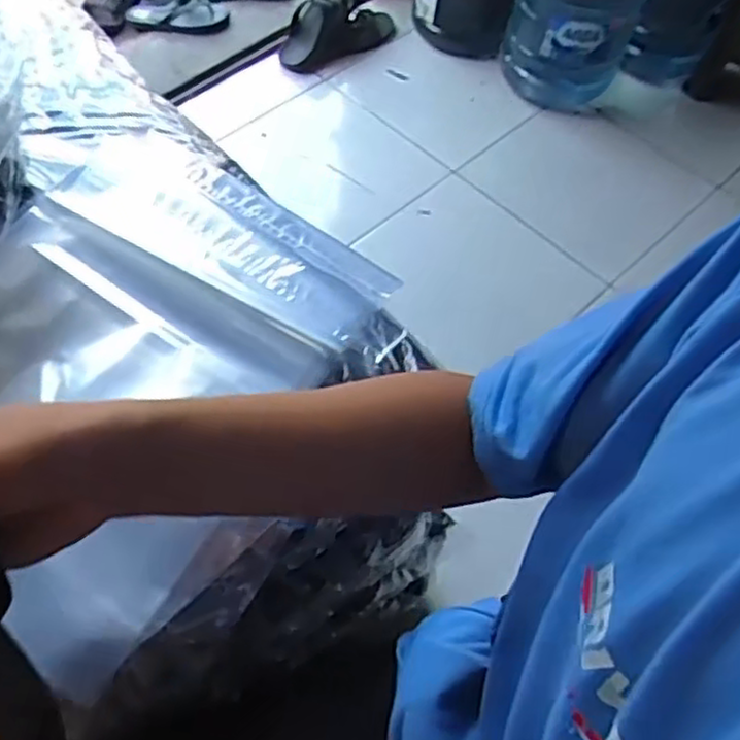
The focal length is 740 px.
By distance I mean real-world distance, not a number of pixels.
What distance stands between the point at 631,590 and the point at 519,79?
63.47 inches

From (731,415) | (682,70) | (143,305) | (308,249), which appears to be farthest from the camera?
(682,70)

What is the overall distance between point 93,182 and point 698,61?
1.49 meters

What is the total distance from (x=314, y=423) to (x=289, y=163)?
1293 millimetres

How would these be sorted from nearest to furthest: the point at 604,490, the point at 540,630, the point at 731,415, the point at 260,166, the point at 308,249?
the point at 731,415 → the point at 604,490 → the point at 540,630 → the point at 308,249 → the point at 260,166

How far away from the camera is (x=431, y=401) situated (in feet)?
1.31

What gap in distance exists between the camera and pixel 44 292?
1.924ft

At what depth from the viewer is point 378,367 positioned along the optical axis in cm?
59.8

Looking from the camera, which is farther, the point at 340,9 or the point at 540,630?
the point at 340,9

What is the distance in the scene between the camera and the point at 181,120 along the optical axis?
76.6 cm

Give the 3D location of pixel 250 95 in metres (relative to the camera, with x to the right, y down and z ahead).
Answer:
(-0.281, -0.647, 1.693)

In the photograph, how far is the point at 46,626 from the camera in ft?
1.53

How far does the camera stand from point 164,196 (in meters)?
0.65

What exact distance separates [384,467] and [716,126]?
1611 millimetres

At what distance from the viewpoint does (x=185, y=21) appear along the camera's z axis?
69.26 inches

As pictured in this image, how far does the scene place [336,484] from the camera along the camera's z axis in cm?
36.3

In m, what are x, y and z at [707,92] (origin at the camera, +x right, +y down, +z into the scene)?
(0.760, -0.630, 1.708)

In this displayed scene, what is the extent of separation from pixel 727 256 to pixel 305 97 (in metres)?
1.56

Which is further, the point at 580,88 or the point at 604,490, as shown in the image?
the point at 580,88

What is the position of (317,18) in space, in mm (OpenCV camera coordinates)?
(-121, -819, 1673)

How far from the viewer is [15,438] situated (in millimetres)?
277

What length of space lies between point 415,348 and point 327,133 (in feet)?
3.76

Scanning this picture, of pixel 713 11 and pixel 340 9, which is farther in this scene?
pixel 340 9
